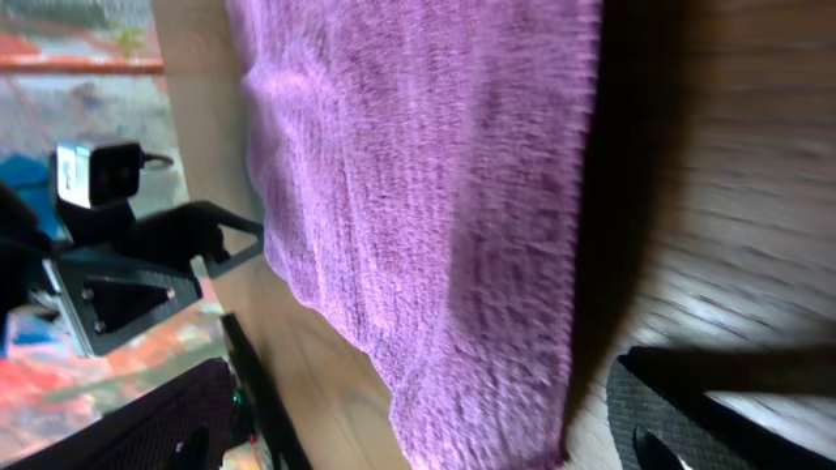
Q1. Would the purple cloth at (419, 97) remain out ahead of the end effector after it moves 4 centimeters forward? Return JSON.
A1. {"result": true}

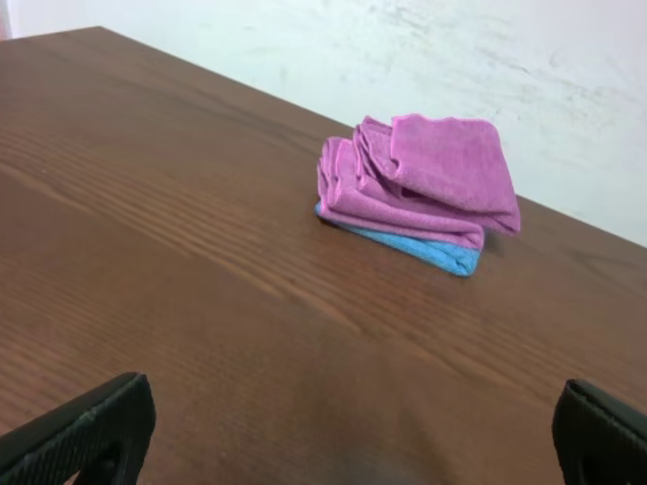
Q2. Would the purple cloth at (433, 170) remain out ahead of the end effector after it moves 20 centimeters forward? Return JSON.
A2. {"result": true}

